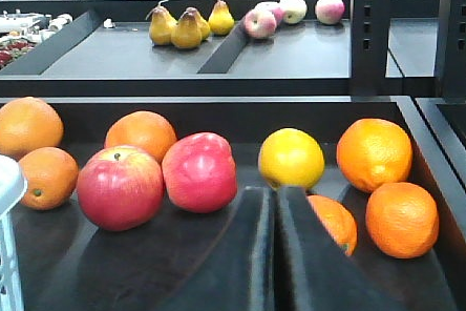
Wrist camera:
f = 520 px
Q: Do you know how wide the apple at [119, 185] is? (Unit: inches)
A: roughly 3.5 in
